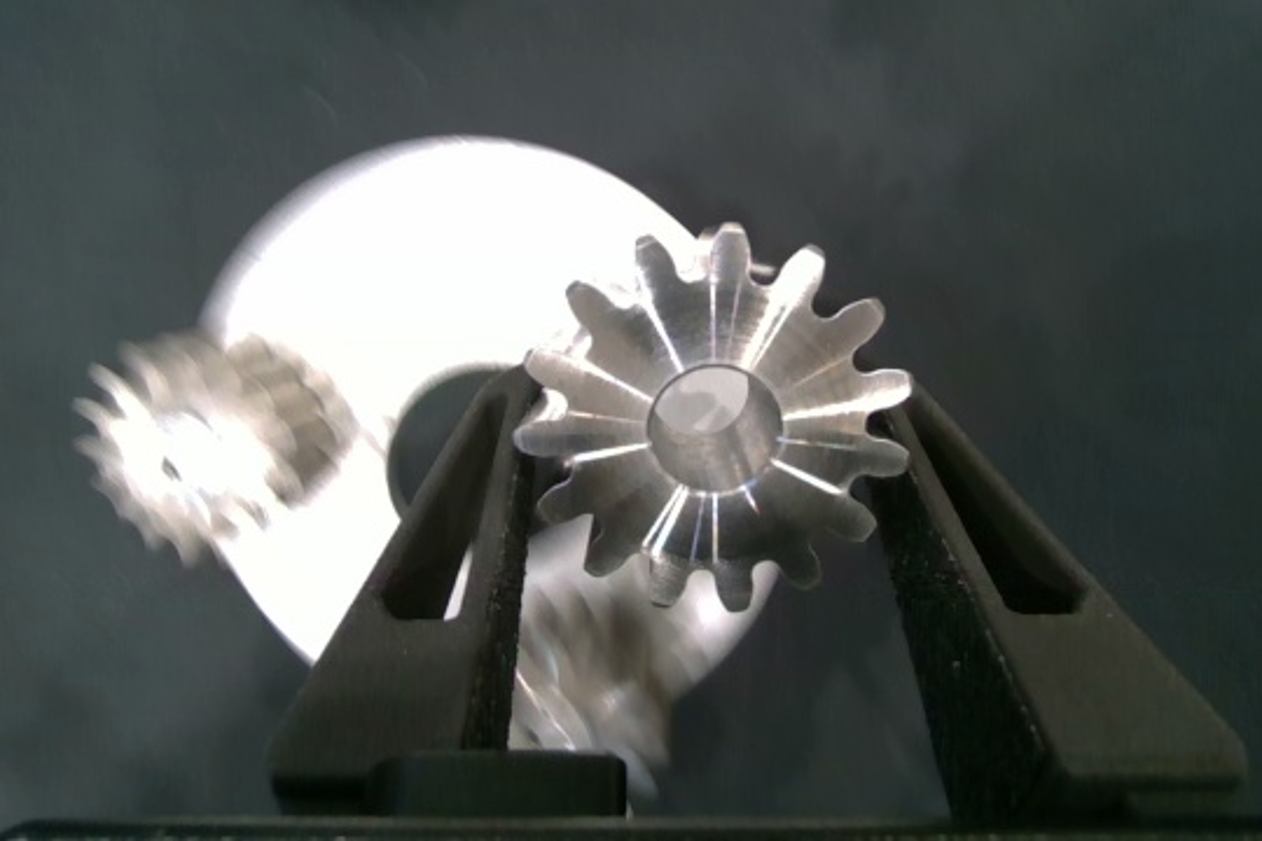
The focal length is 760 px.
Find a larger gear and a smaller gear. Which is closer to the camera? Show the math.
Larger gear: pixel (711, 491), depth ≈ 9.4 cm
Smaller gear: pixel (223, 421), depth ≈ 14.8 cm
Comparison: 9.4 < 14.8
Closer to the camera: larger gear
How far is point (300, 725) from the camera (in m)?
0.067
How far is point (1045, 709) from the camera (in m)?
0.068
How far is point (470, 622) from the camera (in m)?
0.075
